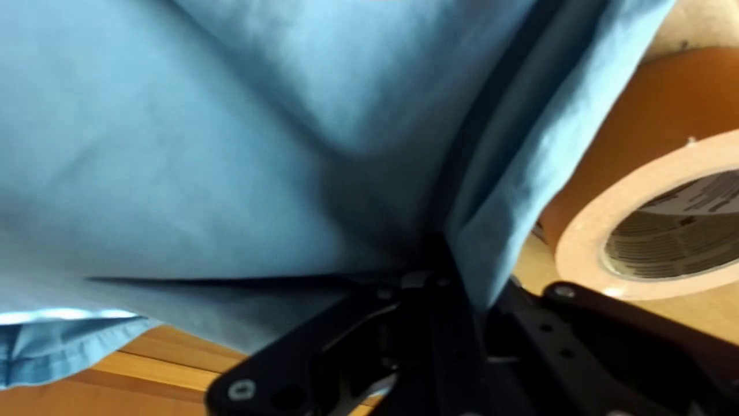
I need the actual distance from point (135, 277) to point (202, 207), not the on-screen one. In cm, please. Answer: 4.2 cm.
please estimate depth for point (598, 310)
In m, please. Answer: 0.111 m.
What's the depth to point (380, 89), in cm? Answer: 14.7 cm.
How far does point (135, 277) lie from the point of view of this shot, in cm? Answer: 16.8 cm.
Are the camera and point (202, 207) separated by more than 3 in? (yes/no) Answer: Yes.
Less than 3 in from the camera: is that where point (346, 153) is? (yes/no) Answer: No.
